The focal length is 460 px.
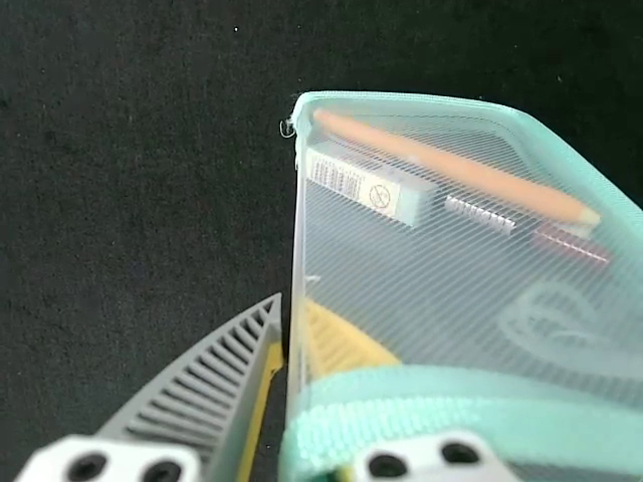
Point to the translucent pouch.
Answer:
(442, 302)

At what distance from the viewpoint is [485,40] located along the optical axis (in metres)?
0.226

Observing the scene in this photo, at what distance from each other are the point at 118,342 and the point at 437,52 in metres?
0.233

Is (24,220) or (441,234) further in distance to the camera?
(24,220)

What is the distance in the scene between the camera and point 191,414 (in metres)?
0.088

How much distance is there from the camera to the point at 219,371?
99 mm

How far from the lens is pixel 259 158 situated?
9.45 inches

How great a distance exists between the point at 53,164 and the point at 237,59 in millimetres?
113

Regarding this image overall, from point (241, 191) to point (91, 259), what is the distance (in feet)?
0.302

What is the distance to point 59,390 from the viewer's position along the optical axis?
0.886 feet

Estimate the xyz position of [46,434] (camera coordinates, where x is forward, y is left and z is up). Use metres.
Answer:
(0.278, 0.160, -0.121)

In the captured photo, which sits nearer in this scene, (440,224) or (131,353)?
(440,224)

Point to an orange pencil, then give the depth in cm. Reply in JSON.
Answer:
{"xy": [452, 171], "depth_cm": 19.7}

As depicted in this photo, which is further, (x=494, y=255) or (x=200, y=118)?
(x=200, y=118)

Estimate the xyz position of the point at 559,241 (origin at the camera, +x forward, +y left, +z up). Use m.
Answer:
(0.181, -0.098, -0.003)

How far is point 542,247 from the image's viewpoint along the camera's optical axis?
0.591ft

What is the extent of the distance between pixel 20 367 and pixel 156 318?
0.088m

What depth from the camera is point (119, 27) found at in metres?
0.228

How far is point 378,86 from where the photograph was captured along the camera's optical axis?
231 millimetres

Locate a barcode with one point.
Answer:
(368, 186)
